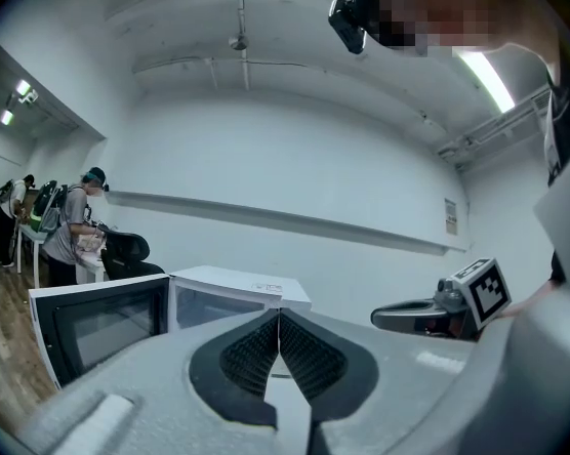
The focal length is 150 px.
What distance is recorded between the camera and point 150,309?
1.040ft

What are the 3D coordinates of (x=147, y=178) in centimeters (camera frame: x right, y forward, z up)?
(-155.6, 137.4, 57.0)

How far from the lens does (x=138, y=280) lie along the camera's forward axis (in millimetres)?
282

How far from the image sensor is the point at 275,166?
5.024ft

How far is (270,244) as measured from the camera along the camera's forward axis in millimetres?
1562

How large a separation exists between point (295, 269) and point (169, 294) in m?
1.28

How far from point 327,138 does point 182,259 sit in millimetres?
2102

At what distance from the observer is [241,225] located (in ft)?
5.10

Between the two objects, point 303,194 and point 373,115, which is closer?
point 303,194

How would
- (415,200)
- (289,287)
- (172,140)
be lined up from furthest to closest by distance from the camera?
(415,200), (172,140), (289,287)

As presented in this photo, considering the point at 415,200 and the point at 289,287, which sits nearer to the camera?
the point at 289,287

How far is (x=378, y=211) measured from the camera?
5.248 ft

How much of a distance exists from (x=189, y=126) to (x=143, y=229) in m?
1.33

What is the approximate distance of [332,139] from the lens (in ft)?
5.46

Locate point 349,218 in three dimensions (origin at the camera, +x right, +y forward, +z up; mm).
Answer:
(660, 1539, 93)

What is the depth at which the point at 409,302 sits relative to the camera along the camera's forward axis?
0.665 feet

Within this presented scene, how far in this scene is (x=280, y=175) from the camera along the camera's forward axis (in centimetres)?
152.2

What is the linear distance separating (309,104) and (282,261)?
1991 mm

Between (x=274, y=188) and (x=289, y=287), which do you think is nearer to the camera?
(x=289, y=287)

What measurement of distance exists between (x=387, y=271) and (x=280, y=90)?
2.69 metres

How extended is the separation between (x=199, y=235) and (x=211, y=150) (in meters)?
0.92

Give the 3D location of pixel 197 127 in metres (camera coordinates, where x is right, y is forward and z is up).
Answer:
(-1.017, 1.505, 1.186)

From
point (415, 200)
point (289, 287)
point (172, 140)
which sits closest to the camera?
point (289, 287)
